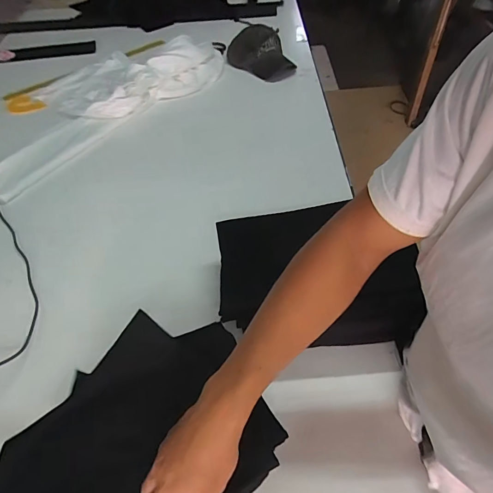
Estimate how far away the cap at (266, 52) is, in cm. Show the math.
Edges: (227, 62), (293, 62)
Real size ≈ 21.0 cm
Size in pixels = 293 - 227 = 66 px
Focal length ≈ 360 px
Depth = focal length × real size / size in pixels = 360 × 21.0 / 66 = 114.5 cm
